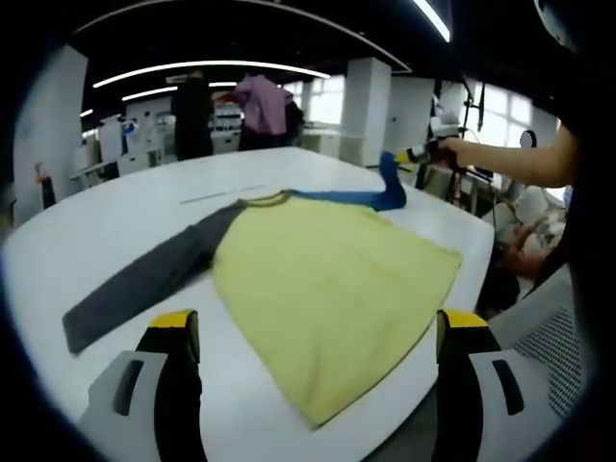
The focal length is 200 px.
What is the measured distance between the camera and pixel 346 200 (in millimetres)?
502

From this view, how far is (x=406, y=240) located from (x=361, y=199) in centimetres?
18.4

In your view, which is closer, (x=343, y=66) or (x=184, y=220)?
(x=184, y=220)

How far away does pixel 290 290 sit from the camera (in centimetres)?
24.2

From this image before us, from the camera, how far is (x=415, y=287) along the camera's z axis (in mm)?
262

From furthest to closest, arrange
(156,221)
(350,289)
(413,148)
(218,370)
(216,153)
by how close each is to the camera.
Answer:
(216,153) > (413,148) > (156,221) > (350,289) > (218,370)

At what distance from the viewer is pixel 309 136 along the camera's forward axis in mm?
2945

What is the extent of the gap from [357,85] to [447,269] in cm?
488.3

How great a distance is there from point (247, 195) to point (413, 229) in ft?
1.329

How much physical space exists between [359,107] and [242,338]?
4.852 metres

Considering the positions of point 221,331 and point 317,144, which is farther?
point 317,144

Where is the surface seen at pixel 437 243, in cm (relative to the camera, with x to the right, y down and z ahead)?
(25.0, 3.6, 37.1)

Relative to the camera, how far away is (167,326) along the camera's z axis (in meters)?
0.070

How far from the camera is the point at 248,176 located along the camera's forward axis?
2.091 ft

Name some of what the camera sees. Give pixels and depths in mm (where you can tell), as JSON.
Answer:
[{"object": "long-sleeved shirt", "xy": [327, 289], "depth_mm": 251}, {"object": "large white table", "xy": [87, 242]}]

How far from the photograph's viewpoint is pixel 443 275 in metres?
0.284

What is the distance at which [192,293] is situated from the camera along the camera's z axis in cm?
21.5

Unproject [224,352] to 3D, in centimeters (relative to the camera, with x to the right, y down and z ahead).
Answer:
(-9.0, 12.4, 15.8)
